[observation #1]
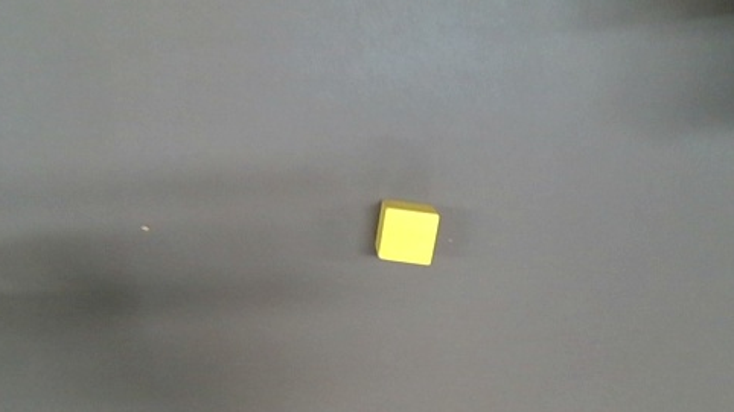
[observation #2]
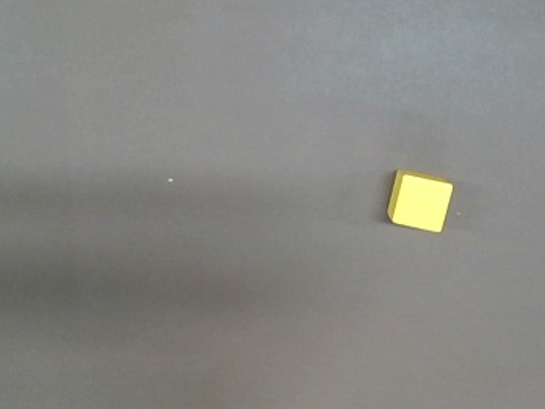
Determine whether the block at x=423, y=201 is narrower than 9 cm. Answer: yes
